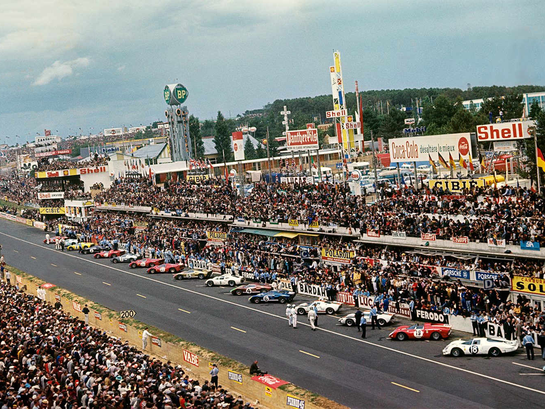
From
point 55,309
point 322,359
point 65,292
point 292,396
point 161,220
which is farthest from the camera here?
point 161,220

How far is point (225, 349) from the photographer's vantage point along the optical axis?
33.9m

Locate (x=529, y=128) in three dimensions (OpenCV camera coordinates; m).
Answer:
(20.13, -5.94, 43.55)

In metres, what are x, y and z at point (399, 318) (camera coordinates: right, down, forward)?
(8.38, 7.51, 36.55)

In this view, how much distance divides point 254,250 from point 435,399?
100 ft

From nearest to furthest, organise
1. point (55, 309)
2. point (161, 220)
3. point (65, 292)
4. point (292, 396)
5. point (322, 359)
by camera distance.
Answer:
point (292, 396)
point (322, 359)
point (55, 309)
point (65, 292)
point (161, 220)

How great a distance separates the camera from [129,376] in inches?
971

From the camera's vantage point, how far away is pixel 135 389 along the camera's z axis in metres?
23.3

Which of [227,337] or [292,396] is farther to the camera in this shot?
[227,337]

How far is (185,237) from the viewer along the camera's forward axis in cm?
6319

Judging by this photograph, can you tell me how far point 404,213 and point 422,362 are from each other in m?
16.7

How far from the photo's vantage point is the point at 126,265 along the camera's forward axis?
62882 mm

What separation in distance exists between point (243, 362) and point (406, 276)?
13.4m

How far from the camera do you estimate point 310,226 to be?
166 feet

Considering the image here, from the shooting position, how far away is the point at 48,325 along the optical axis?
110 ft

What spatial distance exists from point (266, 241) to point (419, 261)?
18813mm

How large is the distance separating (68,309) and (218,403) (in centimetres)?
2762

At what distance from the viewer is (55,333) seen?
1252 inches

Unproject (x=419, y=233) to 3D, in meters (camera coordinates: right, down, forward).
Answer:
(10.84, 2.13, 40.99)

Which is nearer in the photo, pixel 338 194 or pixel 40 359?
pixel 40 359

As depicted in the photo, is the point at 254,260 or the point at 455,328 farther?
the point at 254,260

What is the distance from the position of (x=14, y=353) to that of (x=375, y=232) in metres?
27.2

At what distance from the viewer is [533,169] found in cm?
5012
